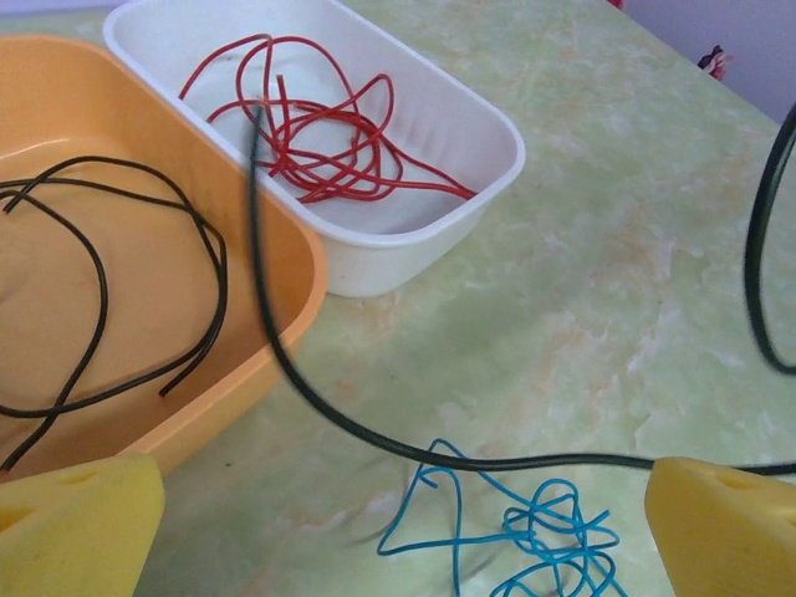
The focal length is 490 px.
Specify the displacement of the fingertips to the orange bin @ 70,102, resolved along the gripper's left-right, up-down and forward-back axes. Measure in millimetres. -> 200 millimeters to the left, 34 millimeters up, 234 millimeters forward
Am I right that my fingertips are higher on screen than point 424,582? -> yes
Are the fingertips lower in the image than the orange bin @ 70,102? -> yes
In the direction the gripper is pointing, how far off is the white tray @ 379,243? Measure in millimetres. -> 137 millimeters
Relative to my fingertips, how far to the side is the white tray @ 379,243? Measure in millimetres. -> 12 millimeters to the left
